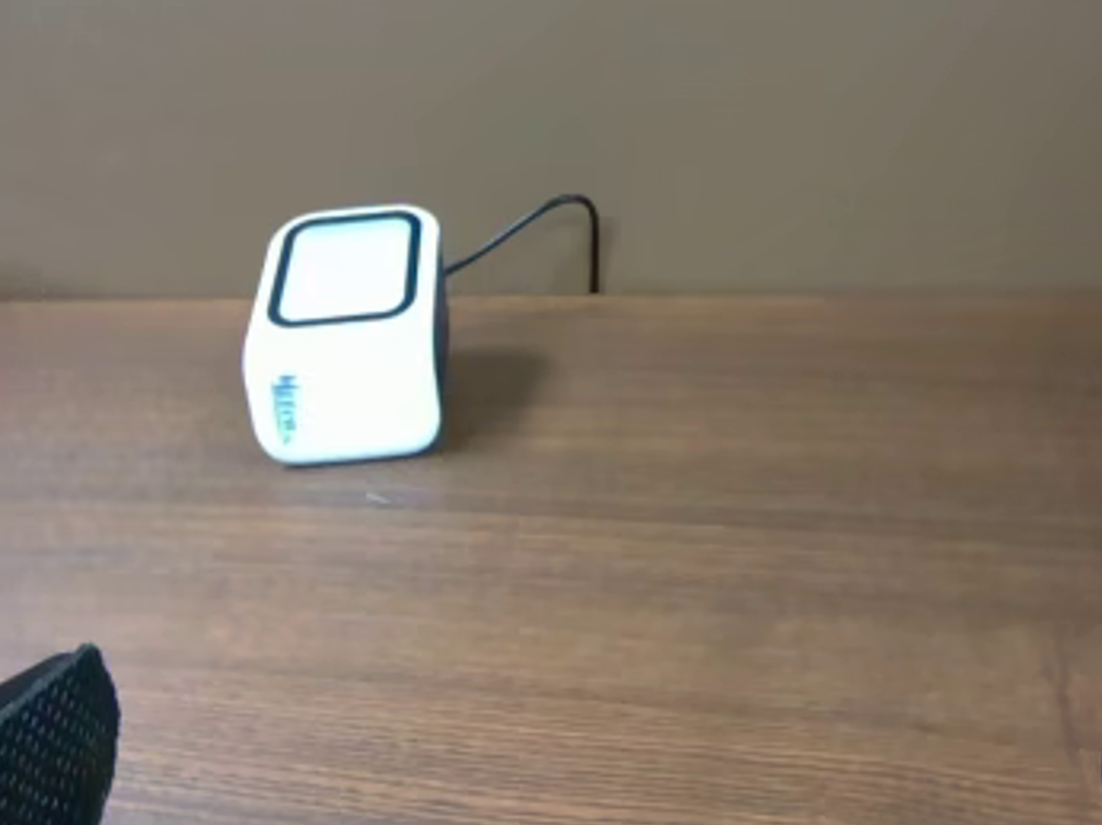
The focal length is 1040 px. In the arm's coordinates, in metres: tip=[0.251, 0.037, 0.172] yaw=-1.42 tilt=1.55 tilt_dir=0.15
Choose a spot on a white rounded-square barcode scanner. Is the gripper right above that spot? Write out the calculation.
White rounded-square barcode scanner: at (348, 329)
Spot straight below the gripper: below the image
Offset right in the image ≈ -0.135 m
Offset up in the image ≈ 0.365 m
Image right, in the arm's axes = (cos(yaw), sin(yaw)) = (cos(-1.42), sin(-1.42)) = (0.150, -0.989)
Image up, in the arm's axes = (-sin(yaw), cos(yaw)) = (0.989, 0.150)
Move = offset right × image right + offset up × image up = -0.135 × (0.150, -0.989) + 0.365 × (0.989, 0.150) = (0.341, 0.188) m
Target = tip + move = (0.251, 0.037) + (0.341, 0.188) = (0.592, 0.225) m
Distance to move = √(0.341² + 0.188²) = 0.389 m
Lined up (within 0.02 m)? 0.389 ≥ 0.02, so no
